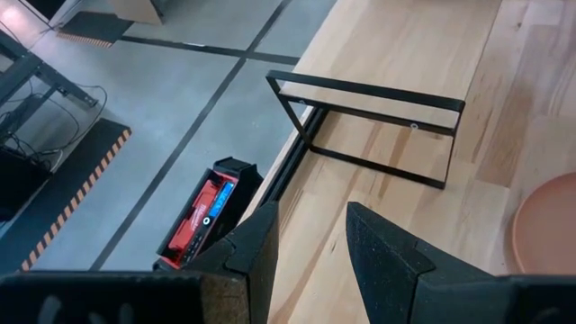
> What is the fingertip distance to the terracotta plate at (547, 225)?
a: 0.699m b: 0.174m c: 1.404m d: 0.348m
d
